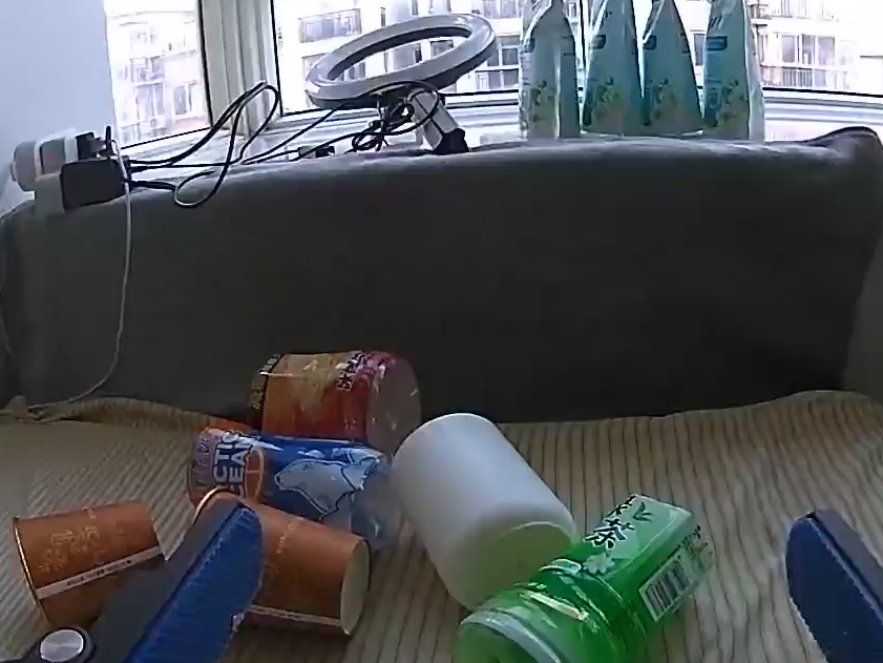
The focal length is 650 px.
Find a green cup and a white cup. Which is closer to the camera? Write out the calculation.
Green cup: pixel (580, 612), depth ≈ 22.7 cm
White cup: pixel (485, 506), depth ≈ 28.3 cm
Compare the depths: 22.7 < 28.3
Closer: green cup
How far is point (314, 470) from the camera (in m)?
0.33
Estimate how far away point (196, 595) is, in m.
0.08
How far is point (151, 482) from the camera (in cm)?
41.2
